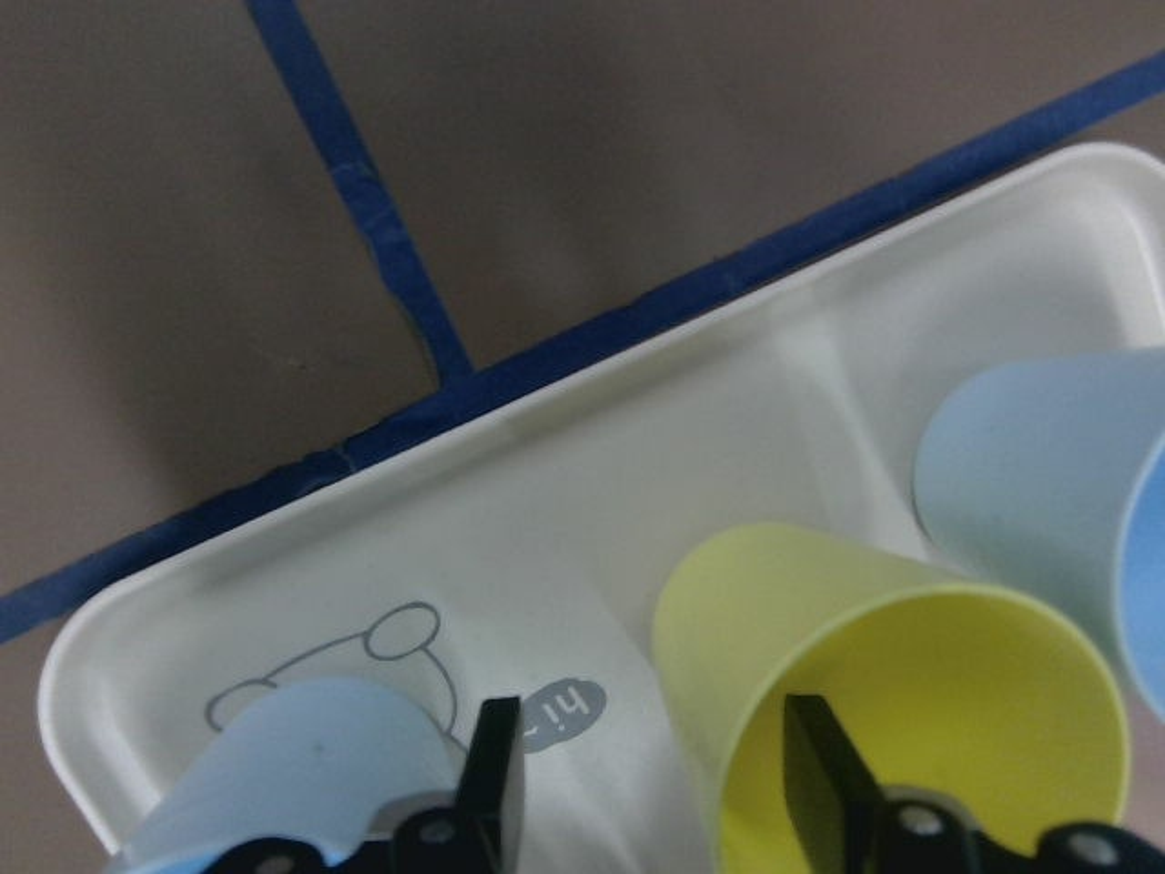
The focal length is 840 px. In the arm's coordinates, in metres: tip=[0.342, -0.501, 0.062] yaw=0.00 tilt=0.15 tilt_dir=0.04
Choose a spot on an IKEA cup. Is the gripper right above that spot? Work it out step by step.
IKEA cup: at (969, 692)
Spot straight below the gripper: (604, 642)
Gap right in the picture ≈ 0.068 m
Gap up in the picture ≈ 0.002 m
Picture right, in the arm's axes = (cos(yaw), sin(yaw)) = (cos(0.00), sin(0.00)) = (1.000, 0.000)
Picture up, in the arm's axes = (-sin(yaw), cos(yaw)) = (0.000, 1.000)
Move = gap right × picture right + gap up × picture up = 0.068 × (1.000, 0.000) + 0.002 × (0.000, 1.000) = (0.068, 0.002) m
Goal = tip + move = (0.342, -0.501) + (0.068, 0.002) = (0.410, -0.499) m
Length of the move = √(0.068² + 0.002²) = 0.068 m
Lined up (within 0.02 m)? 0.068 ≥ 0.02, so no
